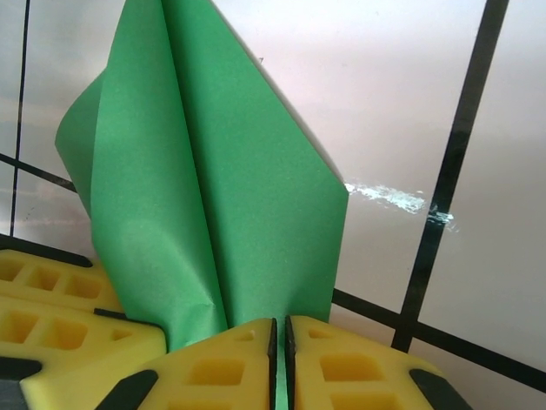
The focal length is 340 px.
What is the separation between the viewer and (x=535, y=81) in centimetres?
6.6

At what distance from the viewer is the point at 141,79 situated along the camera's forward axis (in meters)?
0.097

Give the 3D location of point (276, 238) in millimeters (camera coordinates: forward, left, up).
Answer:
(94, -1, -9)

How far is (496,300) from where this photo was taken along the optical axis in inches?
2.75

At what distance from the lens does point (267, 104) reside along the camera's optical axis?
9.5 cm

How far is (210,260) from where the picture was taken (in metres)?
0.103

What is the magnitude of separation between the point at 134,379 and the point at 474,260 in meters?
0.071

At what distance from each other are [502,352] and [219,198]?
7.9cm

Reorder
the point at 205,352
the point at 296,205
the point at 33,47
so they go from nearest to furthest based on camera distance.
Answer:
1. the point at 205,352
2. the point at 296,205
3. the point at 33,47

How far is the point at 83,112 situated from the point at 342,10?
0.107m

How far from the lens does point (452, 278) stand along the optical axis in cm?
7.4

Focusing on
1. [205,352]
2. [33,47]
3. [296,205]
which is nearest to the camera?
[205,352]

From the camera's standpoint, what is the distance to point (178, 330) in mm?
108

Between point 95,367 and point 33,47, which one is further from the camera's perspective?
point 33,47

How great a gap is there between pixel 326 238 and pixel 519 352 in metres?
0.046

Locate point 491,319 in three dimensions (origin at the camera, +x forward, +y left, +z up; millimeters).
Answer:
(71, -46, -24)

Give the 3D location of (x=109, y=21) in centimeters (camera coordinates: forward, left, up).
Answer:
(13.4, 6.4, 7.2)

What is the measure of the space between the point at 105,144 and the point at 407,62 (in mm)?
83

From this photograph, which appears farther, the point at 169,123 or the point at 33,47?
the point at 33,47

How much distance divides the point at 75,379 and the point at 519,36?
0.127m

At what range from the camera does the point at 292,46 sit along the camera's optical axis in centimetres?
9.3

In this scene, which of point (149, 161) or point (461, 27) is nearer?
point (461, 27)

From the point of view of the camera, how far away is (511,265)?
0.068 metres
